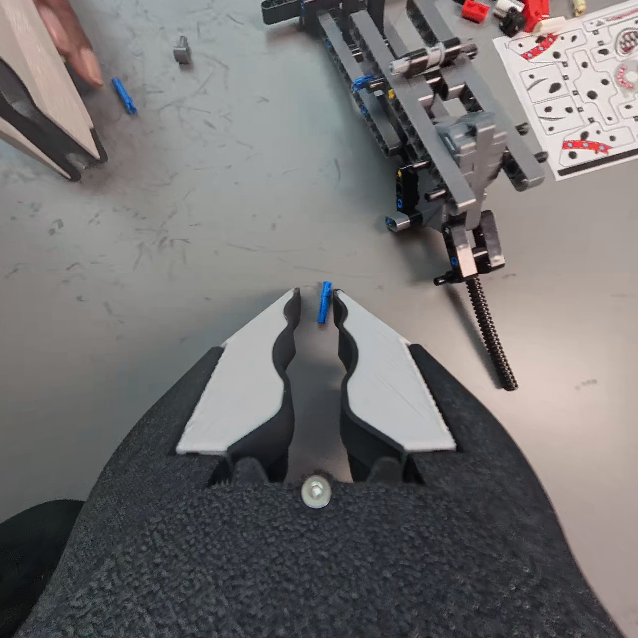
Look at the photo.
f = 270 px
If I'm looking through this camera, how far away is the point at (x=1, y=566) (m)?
0.119 meters.
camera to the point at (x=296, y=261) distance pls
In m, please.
0.159 meters.
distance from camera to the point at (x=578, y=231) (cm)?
16.4 centimeters.
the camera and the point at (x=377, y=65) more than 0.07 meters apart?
Yes.
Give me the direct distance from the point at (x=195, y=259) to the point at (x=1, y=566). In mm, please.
165 millimeters.
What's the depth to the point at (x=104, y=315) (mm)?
153 millimeters.
